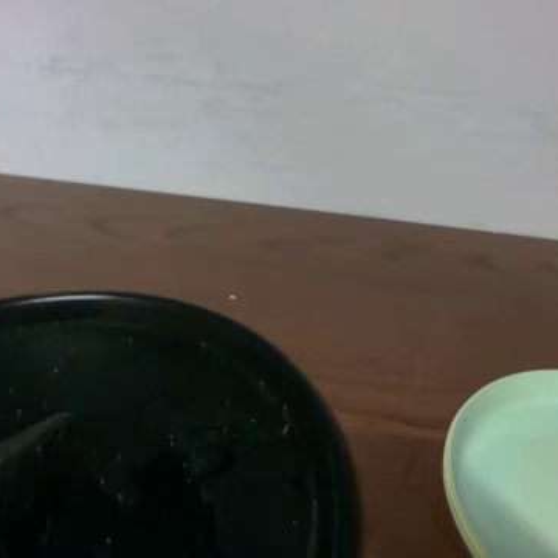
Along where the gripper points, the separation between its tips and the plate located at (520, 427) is 180 mm.
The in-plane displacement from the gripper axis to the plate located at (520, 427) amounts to 122 mm right and 149 mm down.
